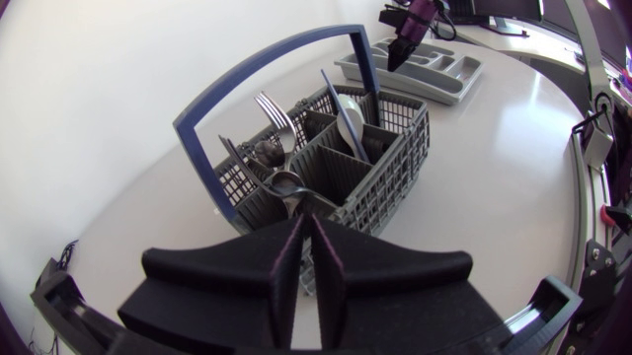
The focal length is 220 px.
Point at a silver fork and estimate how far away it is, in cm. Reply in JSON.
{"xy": [277, 116], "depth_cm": 18.9}
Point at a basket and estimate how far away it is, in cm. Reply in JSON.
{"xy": [365, 187], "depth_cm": 16.2}
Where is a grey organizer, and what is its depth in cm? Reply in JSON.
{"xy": [437, 75], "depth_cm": 42.7}
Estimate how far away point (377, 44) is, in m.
0.64
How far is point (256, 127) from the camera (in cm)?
52.8
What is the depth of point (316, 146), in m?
0.22
